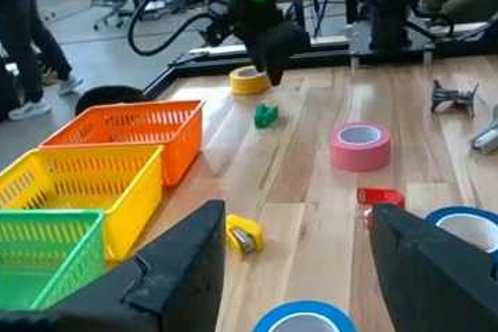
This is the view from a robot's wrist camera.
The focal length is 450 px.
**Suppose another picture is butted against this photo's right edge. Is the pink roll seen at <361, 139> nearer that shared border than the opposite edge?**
yes

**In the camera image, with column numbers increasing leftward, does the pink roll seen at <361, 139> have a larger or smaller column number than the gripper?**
smaller

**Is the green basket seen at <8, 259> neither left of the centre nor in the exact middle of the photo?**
no

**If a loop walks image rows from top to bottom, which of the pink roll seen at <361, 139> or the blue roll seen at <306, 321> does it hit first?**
the pink roll

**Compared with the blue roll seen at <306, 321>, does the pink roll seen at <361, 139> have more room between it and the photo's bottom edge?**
yes

